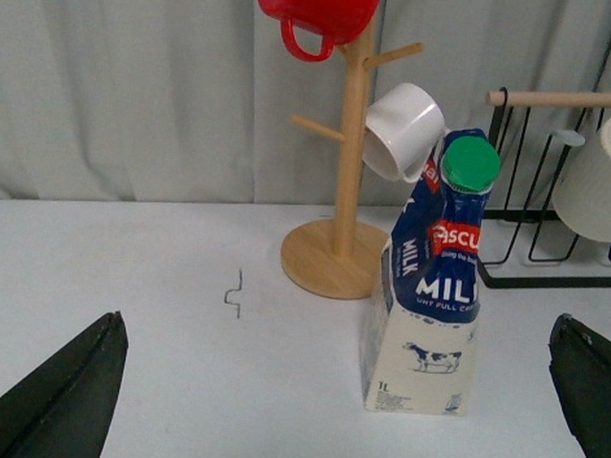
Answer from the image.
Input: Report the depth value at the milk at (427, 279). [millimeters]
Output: 310 millimetres.
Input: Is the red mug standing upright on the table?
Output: No, the red mug is hanging on the rack.
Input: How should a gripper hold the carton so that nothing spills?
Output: Keep it upright and squeeze gently.
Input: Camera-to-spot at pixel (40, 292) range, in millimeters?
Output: Roughly 486 millimetres.
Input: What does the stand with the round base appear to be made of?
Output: It appears to be made of light-coloured wood.
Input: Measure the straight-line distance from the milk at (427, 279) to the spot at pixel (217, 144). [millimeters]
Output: 330 millimetres or so.
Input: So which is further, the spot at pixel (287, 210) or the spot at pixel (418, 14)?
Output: I think the spot at pixel (287, 210).
